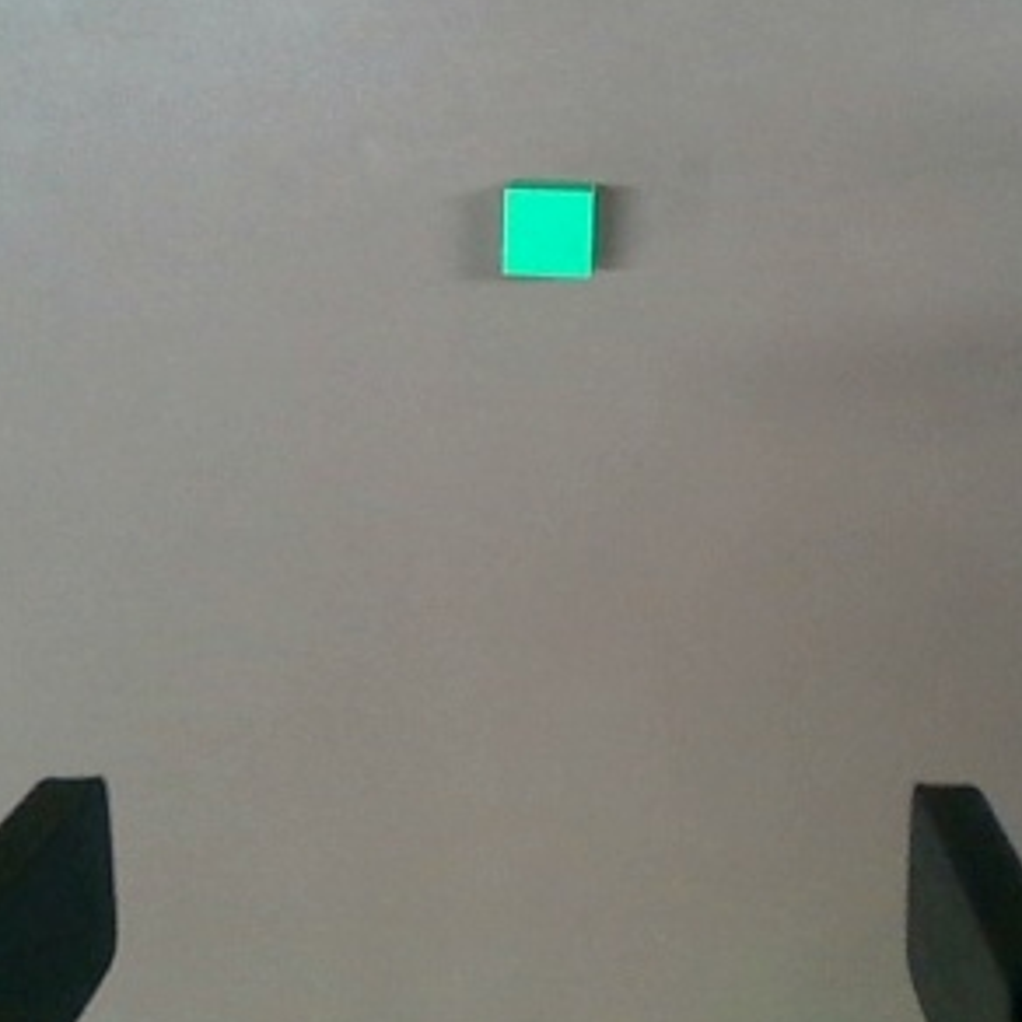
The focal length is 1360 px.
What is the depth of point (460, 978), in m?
0.660
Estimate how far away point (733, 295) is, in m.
0.591
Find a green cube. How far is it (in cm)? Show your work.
Position in the image: (544, 211)
Endpoints: (549, 183), (549, 278)
Size in the image = 278 - 183 = 95 px
Real size: about 4.0 cm
Distance = focal length * real size / size in the image = 1360 * 4.0 / 95 = 57.3 cm
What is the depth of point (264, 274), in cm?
59.1
